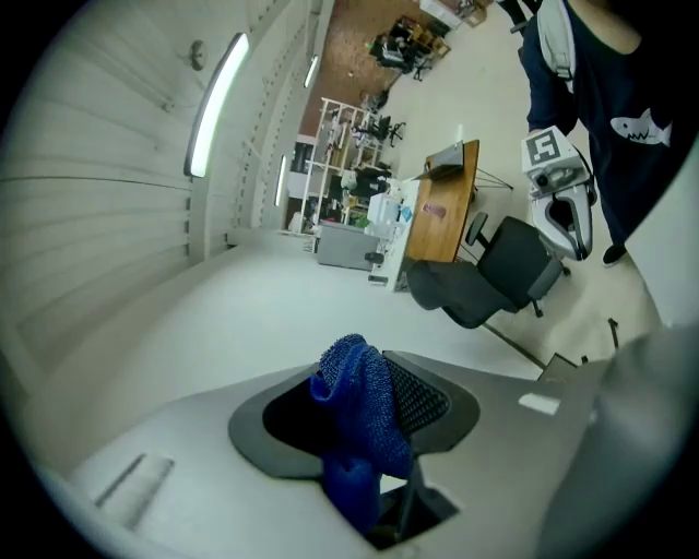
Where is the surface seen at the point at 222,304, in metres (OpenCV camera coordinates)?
(-0.812, 0.182, 0.870)

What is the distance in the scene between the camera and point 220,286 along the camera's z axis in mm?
1050

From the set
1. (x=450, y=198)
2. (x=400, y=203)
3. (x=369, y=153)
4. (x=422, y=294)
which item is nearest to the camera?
(x=422, y=294)

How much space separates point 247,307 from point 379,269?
4.922 feet

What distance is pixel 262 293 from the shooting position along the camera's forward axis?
114.0 centimetres

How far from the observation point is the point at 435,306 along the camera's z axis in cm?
69.3

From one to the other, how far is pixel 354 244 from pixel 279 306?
133.3 centimetres

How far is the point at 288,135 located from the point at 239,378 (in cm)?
515.1

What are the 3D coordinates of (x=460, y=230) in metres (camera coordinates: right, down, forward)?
(0.739, -0.302, 0.992)

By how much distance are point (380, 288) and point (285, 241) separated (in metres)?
1.628

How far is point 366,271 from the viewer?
7.463 feet

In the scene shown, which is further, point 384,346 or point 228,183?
point 228,183

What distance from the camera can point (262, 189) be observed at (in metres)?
3.484

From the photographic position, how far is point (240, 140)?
1.732 meters

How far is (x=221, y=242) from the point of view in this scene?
6.535 feet

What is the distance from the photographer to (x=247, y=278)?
50.56 inches

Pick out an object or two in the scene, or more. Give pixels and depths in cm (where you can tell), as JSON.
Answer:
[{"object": "black office chair", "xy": [490, 272], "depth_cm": 98.2}, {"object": "blue cloth", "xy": [355, 399]}, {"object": "wooden desk", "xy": [448, 207], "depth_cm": 110.8}, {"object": "shelf rack", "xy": [353, 162], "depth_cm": 414.0}]

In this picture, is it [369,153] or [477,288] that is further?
[369,153]
